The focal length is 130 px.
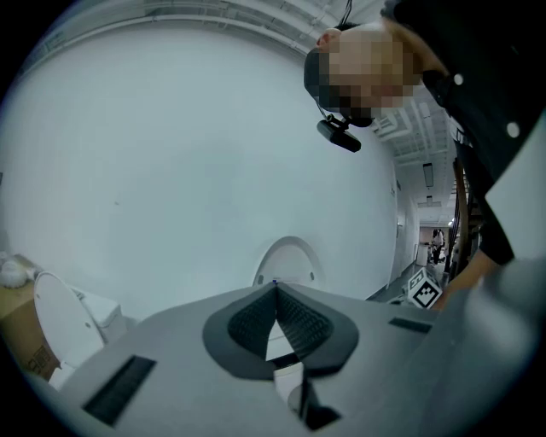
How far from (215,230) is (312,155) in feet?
2.156

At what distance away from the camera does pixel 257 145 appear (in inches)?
21.36

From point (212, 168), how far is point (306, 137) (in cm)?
57.3

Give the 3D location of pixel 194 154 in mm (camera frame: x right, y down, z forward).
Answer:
(-302, -251, 427)

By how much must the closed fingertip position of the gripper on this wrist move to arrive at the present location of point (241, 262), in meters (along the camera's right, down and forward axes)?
(-0.133, 0.122, 0.391)

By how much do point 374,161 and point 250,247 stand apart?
161.9 cm

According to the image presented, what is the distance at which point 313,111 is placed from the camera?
2.393ft

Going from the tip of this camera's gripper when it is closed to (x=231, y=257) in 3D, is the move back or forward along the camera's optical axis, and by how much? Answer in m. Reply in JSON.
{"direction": "forward", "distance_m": 0.376}

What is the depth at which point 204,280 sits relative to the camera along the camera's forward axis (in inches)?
17.17

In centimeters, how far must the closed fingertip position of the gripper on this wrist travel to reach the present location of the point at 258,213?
44.3

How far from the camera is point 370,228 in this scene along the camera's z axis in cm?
102.8

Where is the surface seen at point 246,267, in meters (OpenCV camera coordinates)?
(-0.106, 0.200, 0.509)

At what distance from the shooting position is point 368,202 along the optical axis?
101.8 centimetres

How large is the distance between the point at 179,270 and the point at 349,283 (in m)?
1.104

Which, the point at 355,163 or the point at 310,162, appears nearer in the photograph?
the point at 310,162

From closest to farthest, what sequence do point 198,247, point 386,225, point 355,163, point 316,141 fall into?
point 198,247 < point 316,141 < point 355,163 < point 386,225

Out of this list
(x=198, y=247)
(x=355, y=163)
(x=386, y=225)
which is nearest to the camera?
(x=198, y=247)

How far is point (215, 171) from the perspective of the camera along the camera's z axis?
46.5cm

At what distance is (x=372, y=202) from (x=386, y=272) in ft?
3.612

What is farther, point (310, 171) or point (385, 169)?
point (385, 169)

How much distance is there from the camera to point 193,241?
426 millimetres

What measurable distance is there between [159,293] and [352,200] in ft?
4.041

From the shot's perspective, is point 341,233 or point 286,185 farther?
point 341,233

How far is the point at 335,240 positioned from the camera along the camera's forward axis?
767mm

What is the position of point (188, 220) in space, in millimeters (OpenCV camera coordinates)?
(-301, 5, 422)

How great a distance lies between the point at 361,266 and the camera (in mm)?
948

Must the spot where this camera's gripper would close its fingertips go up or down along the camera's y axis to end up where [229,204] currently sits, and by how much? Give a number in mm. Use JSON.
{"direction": "up", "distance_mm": 112}
